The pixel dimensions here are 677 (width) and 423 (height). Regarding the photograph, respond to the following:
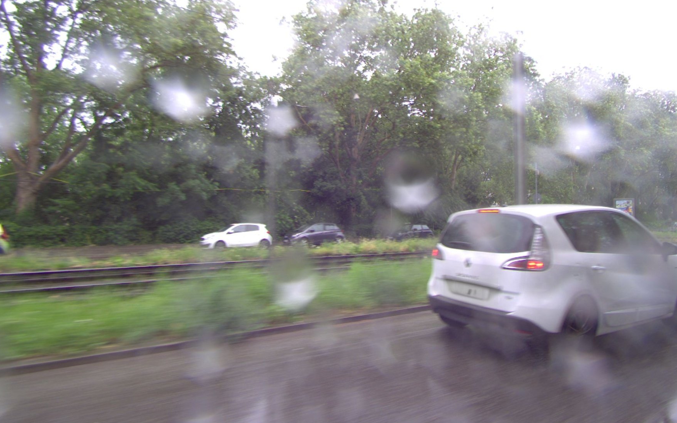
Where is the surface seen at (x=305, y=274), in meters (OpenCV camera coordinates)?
(-0.51, 0.95, 6.00)

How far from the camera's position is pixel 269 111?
19.7 feet

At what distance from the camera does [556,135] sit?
47865 millimetres

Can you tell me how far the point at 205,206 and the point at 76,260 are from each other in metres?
14.8

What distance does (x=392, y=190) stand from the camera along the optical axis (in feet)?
114

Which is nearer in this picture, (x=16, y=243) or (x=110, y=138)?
(x=16, y=243)

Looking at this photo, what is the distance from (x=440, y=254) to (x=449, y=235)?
0.77 feet

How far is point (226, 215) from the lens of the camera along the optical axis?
26876mm

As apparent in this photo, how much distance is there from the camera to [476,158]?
116 ft

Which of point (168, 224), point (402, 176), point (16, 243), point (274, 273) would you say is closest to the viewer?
point (274, 273)

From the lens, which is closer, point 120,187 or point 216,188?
point 120,187

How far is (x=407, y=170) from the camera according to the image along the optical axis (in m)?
35.4

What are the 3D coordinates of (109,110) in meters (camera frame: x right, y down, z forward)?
(-12.78, -5.45, 21.43)

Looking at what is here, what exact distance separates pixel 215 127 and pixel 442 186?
22.9 m

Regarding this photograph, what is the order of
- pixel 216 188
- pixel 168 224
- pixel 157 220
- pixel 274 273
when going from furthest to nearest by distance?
pixel 216 188, pixel 157 220, pixel 168 224, pixel 274 273

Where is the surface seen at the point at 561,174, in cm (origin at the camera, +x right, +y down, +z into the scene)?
(3099, -496, 5245)

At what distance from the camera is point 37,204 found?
2307 cm

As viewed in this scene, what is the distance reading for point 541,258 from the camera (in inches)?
145

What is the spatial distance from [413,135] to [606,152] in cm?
3348

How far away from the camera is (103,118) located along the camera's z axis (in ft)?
70.7

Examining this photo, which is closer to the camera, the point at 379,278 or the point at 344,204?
the point at 379,278

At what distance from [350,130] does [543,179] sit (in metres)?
32.2

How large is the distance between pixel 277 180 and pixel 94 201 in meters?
11.8
